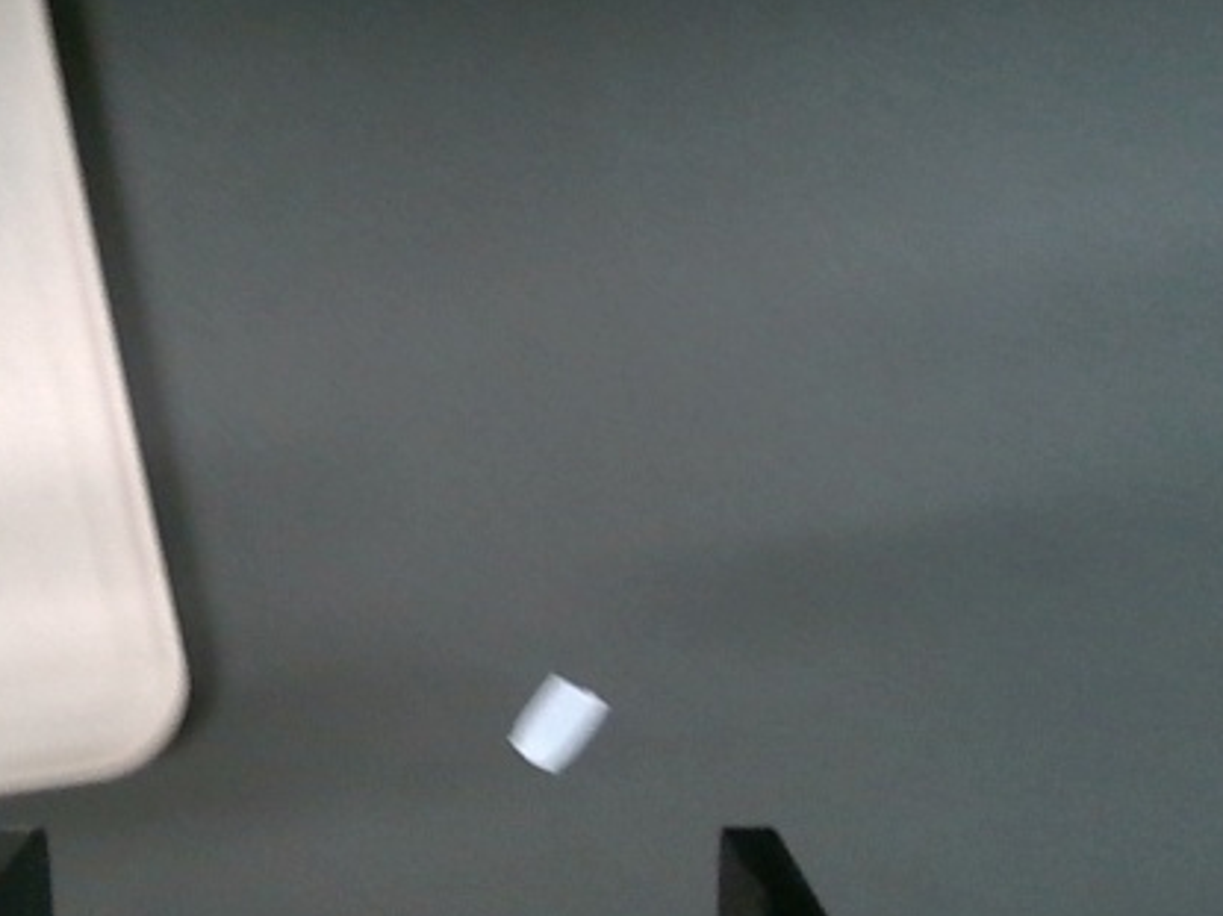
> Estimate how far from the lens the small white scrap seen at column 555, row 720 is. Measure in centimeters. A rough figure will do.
37 cm
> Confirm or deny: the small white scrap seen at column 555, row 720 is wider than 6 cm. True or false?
false
